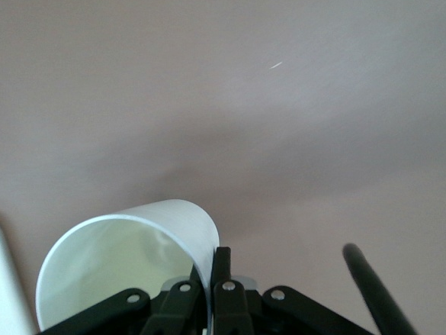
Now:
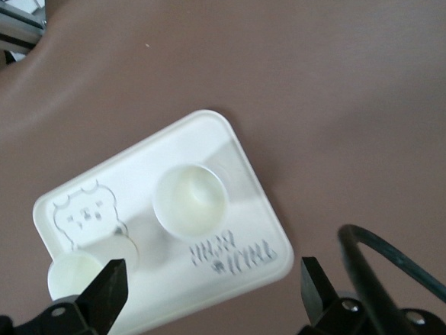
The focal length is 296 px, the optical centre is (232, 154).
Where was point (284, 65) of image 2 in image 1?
[59, 191]
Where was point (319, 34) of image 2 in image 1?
[98, 172]
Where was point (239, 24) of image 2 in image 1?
[21, 134]
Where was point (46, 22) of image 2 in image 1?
out of view
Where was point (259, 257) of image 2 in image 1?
out of view
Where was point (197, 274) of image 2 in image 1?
out of view
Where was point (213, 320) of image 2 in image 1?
out of view
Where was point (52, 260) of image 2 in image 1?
out of view
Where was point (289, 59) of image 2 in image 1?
[64, 186]
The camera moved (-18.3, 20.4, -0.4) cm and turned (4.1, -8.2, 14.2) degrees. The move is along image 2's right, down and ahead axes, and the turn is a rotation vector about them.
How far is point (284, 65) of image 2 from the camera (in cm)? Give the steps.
Same point in image 1: (59, 191)
Lens distortion: small
With the camera's turn undone = (59, 191) rotated by (-4.1, 8.2, -14.2) degrees = (125, 244)
Shift in y = 244 − 65 = 179 px
Pixels from centre = 244 − 154 = 90 px
Depth = (focal length × move down − pixels from centre × move ahead) / shift = (296 × 20.4 − 90 × (-0.4)) / 179 = (6038.4 − (-36)) / 179 = 6074.4 / 179 = 33.9 cm
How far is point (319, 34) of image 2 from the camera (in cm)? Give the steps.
Same point in image 1: (98, 172)
Lens distortion: small
With the camera's turn undone = (98, 172) rotated by (-4.1, 8.2, -14.2) degrees = (155, 218)
Shift in y = 218 − 34 = 184 px
Pixels from centre = 218 − 154 = 64 px
Depth = (focal length × move down − pixels from centre × move ahead) / shift = (296 × 20.4 − 64 × (-0.4)) / 184 = (6038.4 − (-25.6)) / 184 = 6064 / 184 = 33.0 cm
